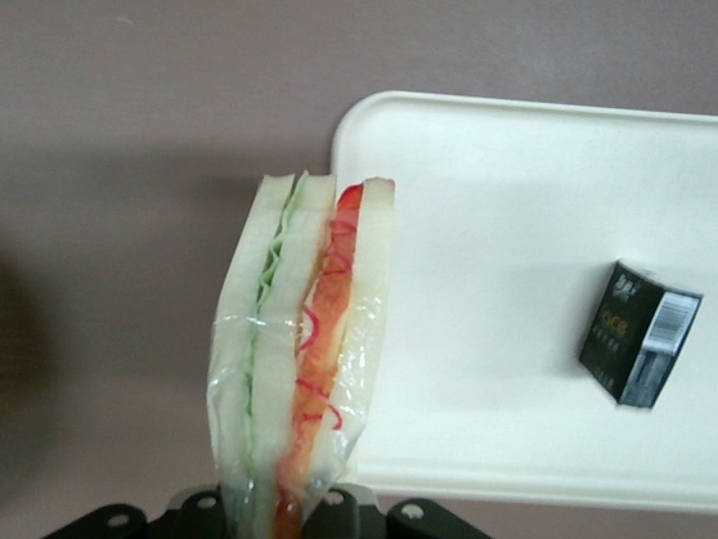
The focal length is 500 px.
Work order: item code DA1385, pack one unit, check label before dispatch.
Between the barcode near (672, 322) and the tray near (512, 184), what's the distance? Don't use digits.
eleven centimetres
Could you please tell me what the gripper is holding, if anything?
The gripper is holding a sandwich in clear wrapping.
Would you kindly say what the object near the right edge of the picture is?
It is a small black box with a barcode on one side.
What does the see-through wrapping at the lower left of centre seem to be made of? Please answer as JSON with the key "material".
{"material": "clear plastic film"}
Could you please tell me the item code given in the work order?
DA1385
